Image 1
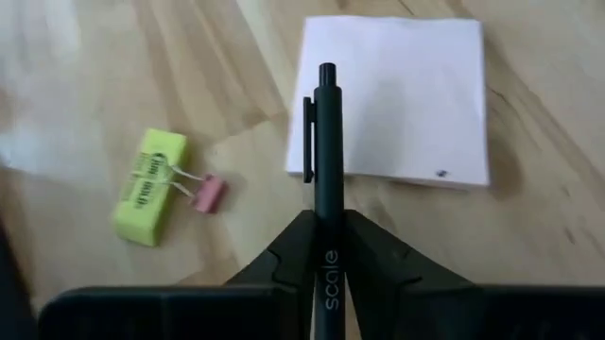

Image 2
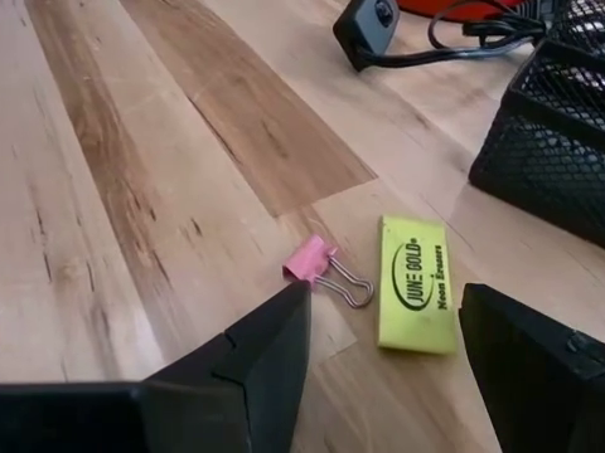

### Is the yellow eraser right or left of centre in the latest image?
right

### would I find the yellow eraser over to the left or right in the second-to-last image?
left

